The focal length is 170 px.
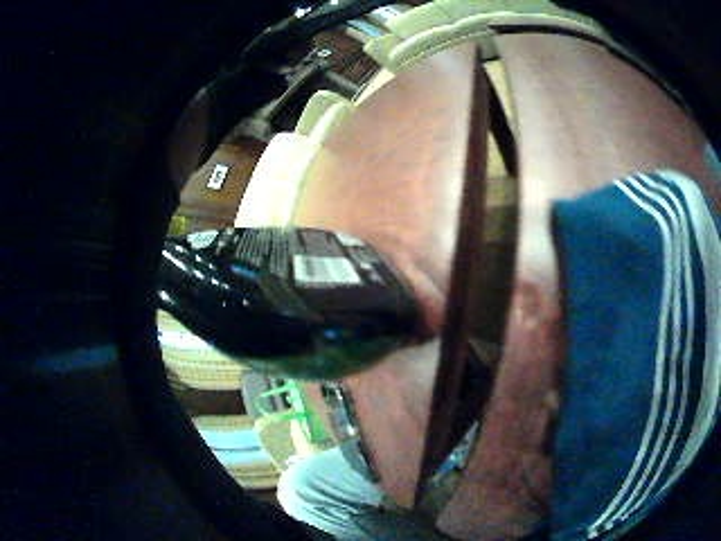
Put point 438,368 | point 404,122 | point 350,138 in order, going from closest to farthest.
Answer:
point 438,368
point 404,122
point 350,138

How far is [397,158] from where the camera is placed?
5.31 inches

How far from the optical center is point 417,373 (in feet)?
0.319

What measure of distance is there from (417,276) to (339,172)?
25.3 centimetres

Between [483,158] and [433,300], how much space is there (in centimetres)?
10.4

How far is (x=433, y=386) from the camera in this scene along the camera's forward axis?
0.290ft

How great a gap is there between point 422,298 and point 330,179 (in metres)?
0.305

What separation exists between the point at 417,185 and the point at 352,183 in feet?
0.413

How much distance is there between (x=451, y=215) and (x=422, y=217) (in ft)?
0.075

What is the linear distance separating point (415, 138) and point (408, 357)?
17.3 centimetres

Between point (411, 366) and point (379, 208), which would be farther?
point (379, 208)

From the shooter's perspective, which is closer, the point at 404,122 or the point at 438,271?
the point at 438,271

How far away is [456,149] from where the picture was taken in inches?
3.61

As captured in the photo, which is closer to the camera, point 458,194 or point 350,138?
point 458,194

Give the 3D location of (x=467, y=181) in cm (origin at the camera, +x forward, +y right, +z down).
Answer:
(8.9, 3.8, -5.7)

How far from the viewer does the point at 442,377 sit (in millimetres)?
90

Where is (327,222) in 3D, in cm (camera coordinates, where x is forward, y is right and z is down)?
(24.8, -11.9, -8.6)

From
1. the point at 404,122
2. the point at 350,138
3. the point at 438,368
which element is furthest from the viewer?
the point at 350,138

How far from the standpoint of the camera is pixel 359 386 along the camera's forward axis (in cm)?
15.8

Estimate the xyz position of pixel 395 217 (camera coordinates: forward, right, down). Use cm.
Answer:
(13.0, -0.6, -4.6)

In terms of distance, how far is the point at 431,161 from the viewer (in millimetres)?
105

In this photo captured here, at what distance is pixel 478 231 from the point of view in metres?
0.096

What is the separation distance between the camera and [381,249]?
0.139 m
